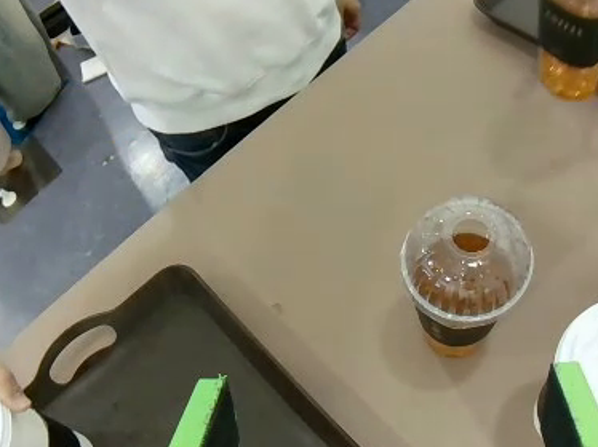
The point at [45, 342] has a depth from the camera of 23.0 in.
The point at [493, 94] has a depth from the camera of 24.8 in.
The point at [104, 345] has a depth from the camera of 22.2 in.
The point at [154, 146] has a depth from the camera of 74.6 in.
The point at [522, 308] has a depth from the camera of 19.9 in.
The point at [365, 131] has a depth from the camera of 25.1 in.
